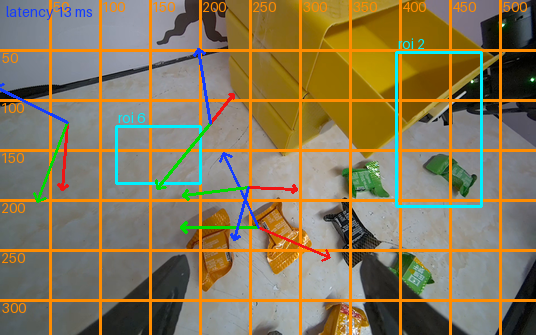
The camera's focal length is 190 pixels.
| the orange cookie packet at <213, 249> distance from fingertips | 19.1 cm |
